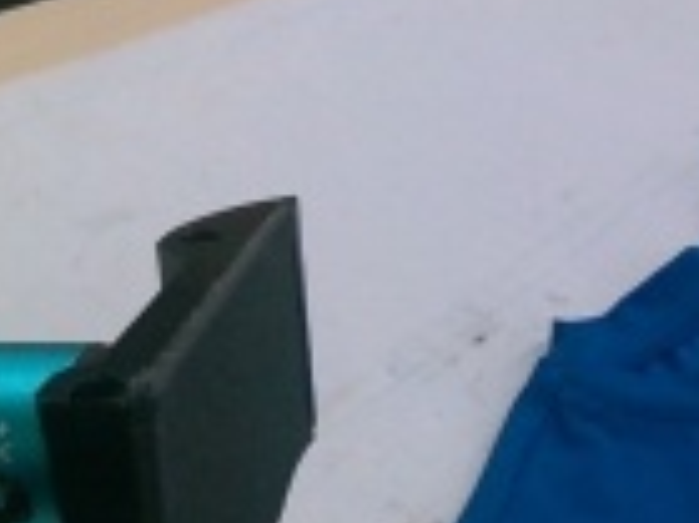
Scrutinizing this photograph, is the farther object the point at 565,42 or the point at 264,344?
the point at 565,42

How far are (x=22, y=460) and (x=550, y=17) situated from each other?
438 mm

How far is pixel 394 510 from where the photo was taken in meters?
0.281

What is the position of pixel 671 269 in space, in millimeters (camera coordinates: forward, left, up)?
(344, -105, -2)

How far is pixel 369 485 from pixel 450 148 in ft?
0.522

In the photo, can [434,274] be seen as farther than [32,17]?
No

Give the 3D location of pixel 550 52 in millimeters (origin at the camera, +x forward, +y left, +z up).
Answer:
(465, -87, 90)

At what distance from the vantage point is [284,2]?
48.8 centimetres

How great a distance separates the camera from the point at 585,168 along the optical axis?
0.400 meters

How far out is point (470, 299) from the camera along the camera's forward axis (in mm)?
343

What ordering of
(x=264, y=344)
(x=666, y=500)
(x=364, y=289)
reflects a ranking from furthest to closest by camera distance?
(x=364, y=289) → (x=666, y=500) → (x=264, y=344)

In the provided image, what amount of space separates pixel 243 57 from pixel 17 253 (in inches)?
5.40

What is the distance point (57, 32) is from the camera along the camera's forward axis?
462 mm

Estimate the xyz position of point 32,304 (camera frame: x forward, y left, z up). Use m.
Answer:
(0.337, 0.089, -0.012)

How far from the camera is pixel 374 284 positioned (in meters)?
0.348

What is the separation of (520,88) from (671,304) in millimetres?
140

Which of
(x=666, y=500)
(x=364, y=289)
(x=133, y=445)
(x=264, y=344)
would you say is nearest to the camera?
(x=133, y=445)

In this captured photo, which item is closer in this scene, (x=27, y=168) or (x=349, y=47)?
(x=27, y=168)

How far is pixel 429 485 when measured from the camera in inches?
11.28

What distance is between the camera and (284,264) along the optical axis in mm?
105

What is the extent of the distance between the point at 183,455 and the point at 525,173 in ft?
1.078

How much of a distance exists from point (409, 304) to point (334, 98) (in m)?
0.120

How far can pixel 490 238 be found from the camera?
0.367m
